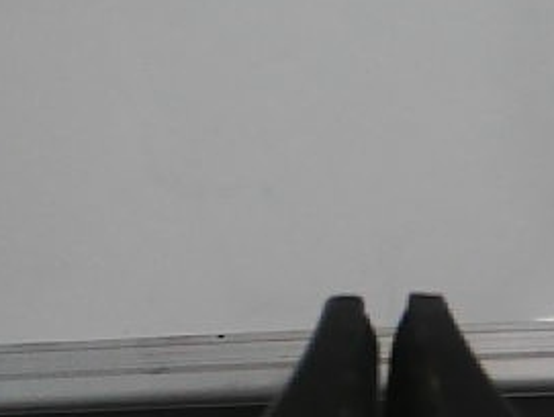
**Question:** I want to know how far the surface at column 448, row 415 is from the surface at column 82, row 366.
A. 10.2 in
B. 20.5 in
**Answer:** A. 10.2 in

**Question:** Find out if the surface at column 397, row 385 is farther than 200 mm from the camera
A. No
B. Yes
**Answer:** A. No

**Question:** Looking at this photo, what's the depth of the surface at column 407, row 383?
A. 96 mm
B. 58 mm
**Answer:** A. 96 mm

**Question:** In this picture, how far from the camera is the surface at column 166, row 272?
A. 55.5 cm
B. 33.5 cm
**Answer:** B. 33.5 cm

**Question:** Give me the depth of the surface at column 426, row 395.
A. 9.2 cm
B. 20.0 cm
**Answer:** A. 9.2 cm

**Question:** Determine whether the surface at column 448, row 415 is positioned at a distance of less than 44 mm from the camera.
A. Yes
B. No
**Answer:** B. No

